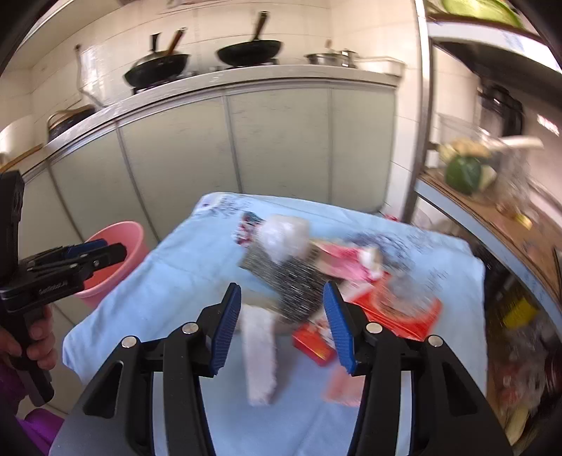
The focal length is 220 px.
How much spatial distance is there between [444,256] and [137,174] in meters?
0.887

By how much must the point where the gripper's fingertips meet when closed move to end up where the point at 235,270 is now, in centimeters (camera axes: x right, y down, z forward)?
(-6.5, 1.8, 16.4)

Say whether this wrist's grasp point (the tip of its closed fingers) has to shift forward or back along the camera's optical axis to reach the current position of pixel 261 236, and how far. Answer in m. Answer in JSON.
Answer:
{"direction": "forward", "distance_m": 0.110}

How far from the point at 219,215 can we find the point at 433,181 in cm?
46.8

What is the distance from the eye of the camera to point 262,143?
0.743m

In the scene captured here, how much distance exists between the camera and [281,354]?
0.196 meters

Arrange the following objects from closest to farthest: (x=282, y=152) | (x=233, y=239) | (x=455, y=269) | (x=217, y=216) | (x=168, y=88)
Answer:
(x=455, y=269)
(x=233, y=239)
(x=217, y=216)
(x=168, y=88)
(x=282, y=152)

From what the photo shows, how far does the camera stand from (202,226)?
1.245 feet

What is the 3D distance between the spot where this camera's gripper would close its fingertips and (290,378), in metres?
0.114

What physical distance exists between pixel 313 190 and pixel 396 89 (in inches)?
25.85

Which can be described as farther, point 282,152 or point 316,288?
point 282,152

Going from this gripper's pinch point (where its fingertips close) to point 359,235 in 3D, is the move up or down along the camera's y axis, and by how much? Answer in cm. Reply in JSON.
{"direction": "up", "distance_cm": 3.0}

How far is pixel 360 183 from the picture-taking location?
998 millimetres

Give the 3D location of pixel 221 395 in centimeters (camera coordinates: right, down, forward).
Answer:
(-5.8, 15.8, 15.9)

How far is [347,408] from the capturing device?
0.141 meters

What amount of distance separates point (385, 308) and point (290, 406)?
0.125m

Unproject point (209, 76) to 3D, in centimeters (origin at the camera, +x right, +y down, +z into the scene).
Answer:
(-23.0, -49.4, 53.3)

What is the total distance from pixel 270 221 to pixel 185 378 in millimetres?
194

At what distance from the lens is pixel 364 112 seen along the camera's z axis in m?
0.783

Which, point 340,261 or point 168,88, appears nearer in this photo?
point 340,261

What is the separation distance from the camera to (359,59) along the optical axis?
751 millimetres

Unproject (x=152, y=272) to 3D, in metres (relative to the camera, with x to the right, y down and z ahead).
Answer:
(-0.204, 0.064, 0.292)

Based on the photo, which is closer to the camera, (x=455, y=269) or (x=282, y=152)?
(x=455, y=269)

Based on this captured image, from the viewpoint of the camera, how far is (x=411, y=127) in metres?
0.771

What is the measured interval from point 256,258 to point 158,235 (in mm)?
737

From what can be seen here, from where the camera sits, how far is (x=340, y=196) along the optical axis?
100.5cm

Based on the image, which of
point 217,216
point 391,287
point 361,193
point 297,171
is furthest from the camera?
point 361,193
